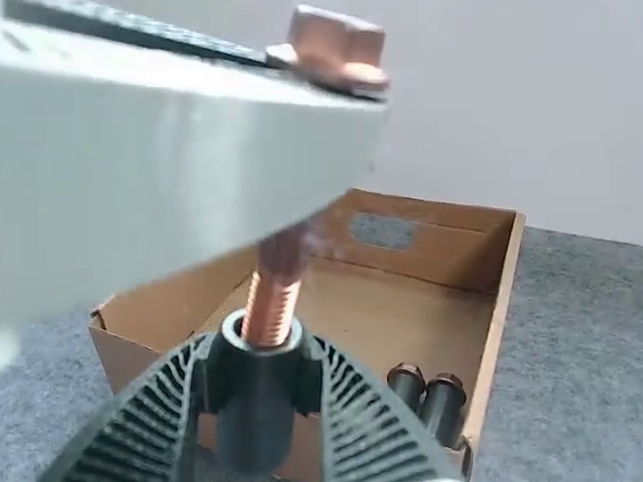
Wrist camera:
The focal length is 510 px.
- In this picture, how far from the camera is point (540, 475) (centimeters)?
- 24.5 centimeters.
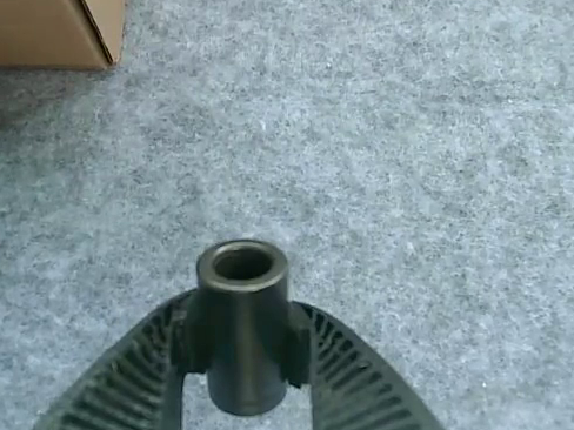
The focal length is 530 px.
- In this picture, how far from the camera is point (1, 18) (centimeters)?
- 15.8 centimeters.
